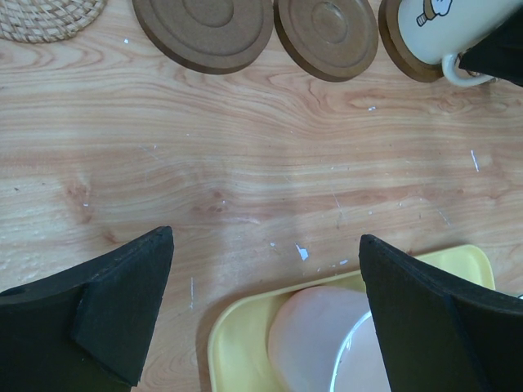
What about the woven tan round coaster at (28, 20), within 0.5 m of the jaw tips? True or false? true
